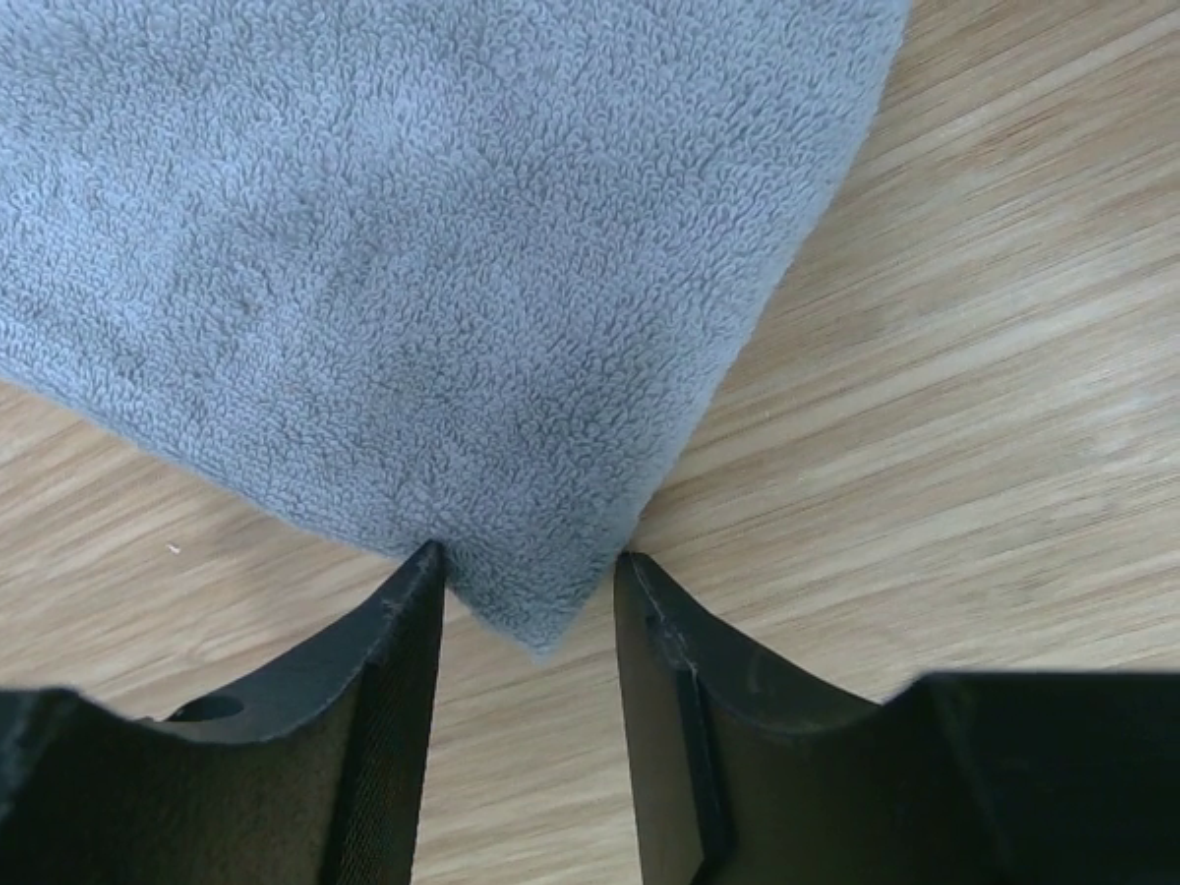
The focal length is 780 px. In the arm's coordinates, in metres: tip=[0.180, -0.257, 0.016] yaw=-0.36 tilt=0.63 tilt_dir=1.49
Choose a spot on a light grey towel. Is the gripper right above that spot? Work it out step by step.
Light grey towel: pixel (421, 270)
Going straight down, the gripper lands at: (535, 570)
Gap right in the picture ≈ -0.018 m
Gap up in the picture ≈ 0.056 m
Picture right, in the arm's axes = (cos(yaw), sin(yaw)) = (cos(-0.36), sin(-0.36)) = (0.936, -0.352)
Picture up, in the arm's axes = (-sin(yaw), cos(yaw)) = (0.352, 0.936)
Move = gap right × picture right + gap up × picture up = -0.018 × (0.936, -0.352) + 0.056 × (0.352, 0.936) = (0.003, 0.059) m
Target = tip + move = (0.180, -0.257) + (0.003, 0.059) = (0.183, -0.198) m
Distance to move = √(0.003² + 0.059²) = 0.059 m
Lined up (within 0.02 m)? 0.059 ≥ 0.02, so no
